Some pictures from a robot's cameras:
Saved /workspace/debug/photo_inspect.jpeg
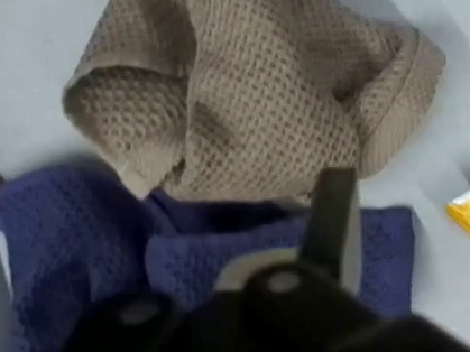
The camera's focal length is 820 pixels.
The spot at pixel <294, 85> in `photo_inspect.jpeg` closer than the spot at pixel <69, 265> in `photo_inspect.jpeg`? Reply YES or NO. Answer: YES
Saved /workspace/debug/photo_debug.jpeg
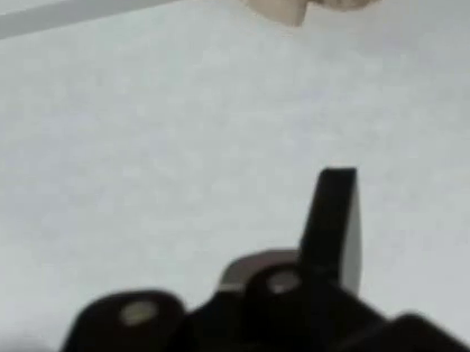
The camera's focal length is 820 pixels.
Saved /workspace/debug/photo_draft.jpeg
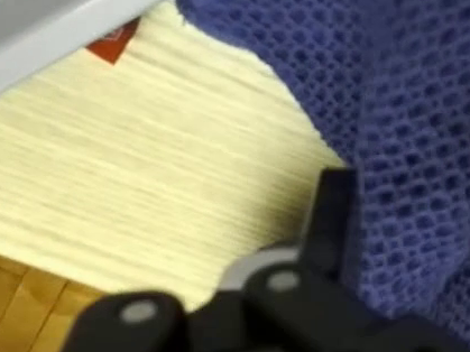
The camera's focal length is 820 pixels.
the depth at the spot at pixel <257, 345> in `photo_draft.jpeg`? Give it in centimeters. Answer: 11.1
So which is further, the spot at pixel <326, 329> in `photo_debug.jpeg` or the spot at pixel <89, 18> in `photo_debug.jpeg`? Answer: spot at pixel <89, 18> in `photo_debug.jpeg`
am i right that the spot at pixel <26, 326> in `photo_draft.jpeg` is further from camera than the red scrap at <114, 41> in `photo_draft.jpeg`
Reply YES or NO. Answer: YES
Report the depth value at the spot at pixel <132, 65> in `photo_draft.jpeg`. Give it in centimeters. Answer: 25.7
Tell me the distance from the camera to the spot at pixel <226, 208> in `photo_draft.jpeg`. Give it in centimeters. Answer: 28.1
